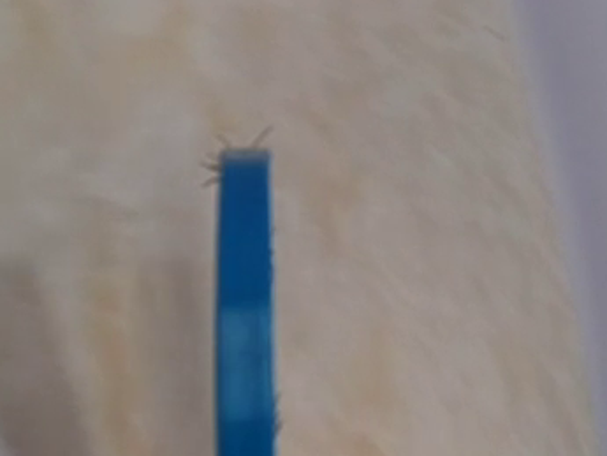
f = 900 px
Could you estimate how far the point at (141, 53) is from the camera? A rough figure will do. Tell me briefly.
The point at (141, 53) lies at roughly 11 inches from the camera.

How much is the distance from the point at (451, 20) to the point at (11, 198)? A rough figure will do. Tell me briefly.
Going straight from the point at (451, 20) to the point at (11, 198) covers 12 inches.

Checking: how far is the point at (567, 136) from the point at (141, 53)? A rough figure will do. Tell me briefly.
The point at (567, 136) and the point at (141, 53) sit about 13 inches from each other.

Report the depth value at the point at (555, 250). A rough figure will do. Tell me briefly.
In this image, the depth of the point at (555, 250) is roughly 20 inches.

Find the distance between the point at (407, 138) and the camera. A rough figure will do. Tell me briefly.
The distance from the camera to the point at (407, 138) is 15 inches.

